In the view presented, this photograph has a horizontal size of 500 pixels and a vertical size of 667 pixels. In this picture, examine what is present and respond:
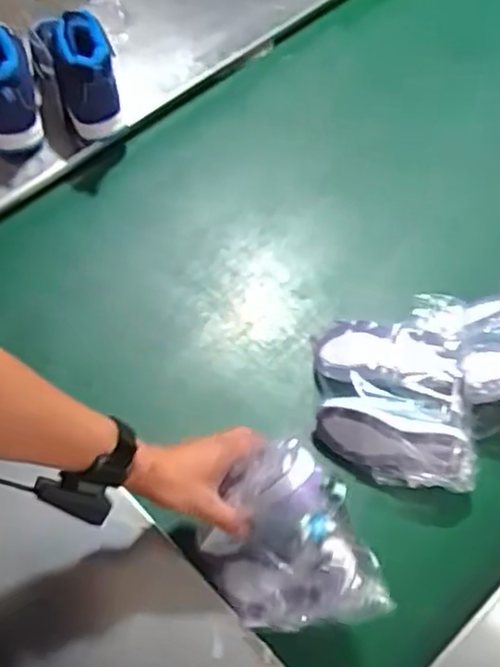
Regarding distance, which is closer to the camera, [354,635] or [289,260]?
[354,635]

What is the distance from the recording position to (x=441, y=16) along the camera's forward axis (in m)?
1.223

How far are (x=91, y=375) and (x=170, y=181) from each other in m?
0.336

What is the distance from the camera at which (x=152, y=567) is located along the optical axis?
76.3 cm

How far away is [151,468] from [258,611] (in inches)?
7.34

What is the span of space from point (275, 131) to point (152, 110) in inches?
7.59

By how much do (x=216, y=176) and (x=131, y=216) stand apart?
155mm

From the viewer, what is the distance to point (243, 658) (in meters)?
0.633

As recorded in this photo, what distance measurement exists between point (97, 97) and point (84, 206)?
0.143 metres

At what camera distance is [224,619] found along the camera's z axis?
0.654 meters

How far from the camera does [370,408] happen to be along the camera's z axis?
74.3 cm

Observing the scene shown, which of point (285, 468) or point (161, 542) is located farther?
point (161, 542)

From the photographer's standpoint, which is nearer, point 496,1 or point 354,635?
point 354,635

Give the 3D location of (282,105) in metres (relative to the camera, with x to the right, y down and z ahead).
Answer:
(0.052, -0.361, 1.093)

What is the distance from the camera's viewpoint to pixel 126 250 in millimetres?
908

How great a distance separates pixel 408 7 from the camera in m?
1.223

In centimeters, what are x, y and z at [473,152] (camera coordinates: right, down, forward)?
(35.2, -28.0, 106.4)

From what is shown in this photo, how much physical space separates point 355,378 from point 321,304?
0.524ft

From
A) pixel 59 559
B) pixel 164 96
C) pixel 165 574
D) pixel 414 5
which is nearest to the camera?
pixel 59 559

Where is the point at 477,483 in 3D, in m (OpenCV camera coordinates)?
(0.272, 0.180, 0.762)

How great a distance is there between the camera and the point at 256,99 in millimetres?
1086

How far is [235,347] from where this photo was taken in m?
0.851

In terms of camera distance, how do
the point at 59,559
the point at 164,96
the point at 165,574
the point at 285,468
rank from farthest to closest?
the point at 164,96, the point at 165,574, the point at 59,559, the point at 285,468
